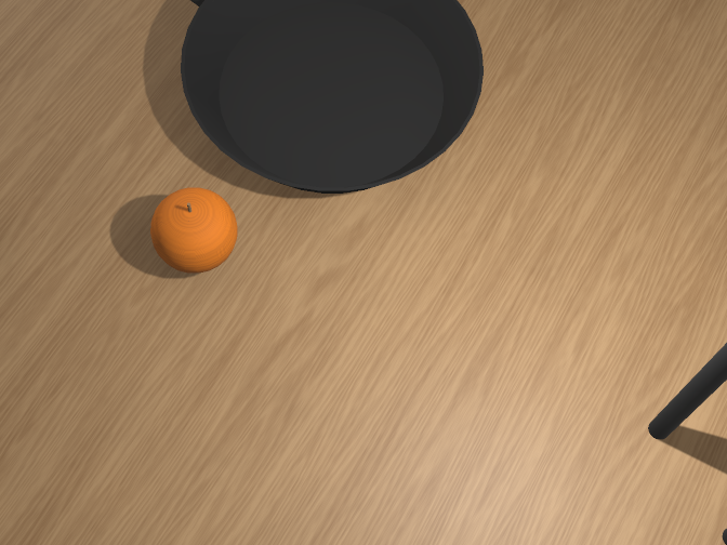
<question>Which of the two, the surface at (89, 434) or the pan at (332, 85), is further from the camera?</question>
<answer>pan at (332, 85)</answer>
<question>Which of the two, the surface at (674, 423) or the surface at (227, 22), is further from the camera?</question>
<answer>surface at (227, 22)</answer>
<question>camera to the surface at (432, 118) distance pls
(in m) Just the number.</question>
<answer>0.861</answer>
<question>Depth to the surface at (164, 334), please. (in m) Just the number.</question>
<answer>0.772</answer>
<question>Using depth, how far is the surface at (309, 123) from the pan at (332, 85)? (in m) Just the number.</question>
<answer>0.042</answer>
